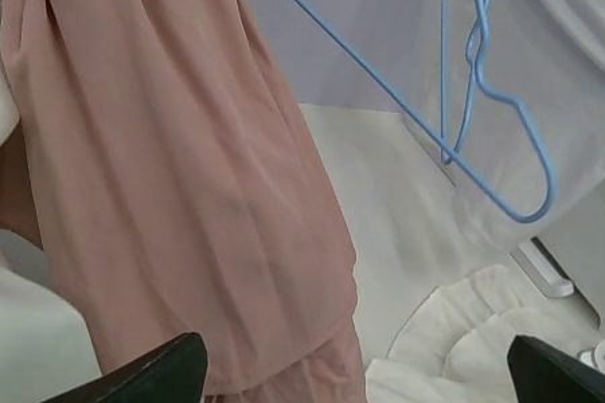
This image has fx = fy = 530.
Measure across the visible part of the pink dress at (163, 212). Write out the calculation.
Actual size ≈ 12.2 cm
Edge pixels: (45, 246), (322, 167)
Size in pixels = √((322 - 45)² + (246 - 167)²) = 288 px
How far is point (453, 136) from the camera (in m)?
0.60
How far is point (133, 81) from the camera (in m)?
0.17
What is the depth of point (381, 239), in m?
0.66
